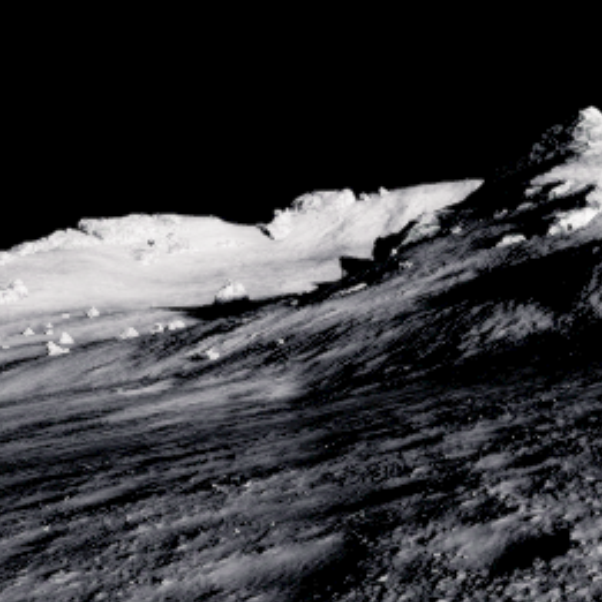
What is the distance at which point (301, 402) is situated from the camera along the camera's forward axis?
22012mm

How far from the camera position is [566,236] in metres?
50.4

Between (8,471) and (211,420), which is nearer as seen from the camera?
(8,471)

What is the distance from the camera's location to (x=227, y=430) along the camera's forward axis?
1363cm

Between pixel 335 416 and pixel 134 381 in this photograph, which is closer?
pixel 335 416

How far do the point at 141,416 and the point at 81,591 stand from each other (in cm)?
1860

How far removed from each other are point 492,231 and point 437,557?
58.7m

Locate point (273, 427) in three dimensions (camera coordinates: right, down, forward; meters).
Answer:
(-0.44, 2.21, 12.42)

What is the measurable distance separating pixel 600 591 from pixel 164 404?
23.4m

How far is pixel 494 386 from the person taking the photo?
1363 centimetres

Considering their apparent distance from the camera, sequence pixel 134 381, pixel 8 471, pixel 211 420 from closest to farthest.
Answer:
pixel 8 471
pixel 211 420
pixel 134 381

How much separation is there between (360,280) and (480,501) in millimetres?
57437

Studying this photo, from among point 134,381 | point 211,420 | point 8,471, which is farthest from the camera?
point 134,381

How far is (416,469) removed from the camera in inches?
258

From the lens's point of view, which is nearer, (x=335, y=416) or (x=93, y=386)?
(x=335, y=416)

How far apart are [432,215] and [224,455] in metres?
67.5

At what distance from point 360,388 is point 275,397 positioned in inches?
165

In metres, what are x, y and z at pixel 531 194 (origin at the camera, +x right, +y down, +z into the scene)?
(20.59, -8.93, 66.34)

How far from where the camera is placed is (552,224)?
52616mm

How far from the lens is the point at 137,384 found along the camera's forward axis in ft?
124

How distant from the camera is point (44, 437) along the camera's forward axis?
62.7ft

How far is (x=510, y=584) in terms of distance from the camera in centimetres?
343

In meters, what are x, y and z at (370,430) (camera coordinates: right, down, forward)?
(0.95, 1.78, 9.77)
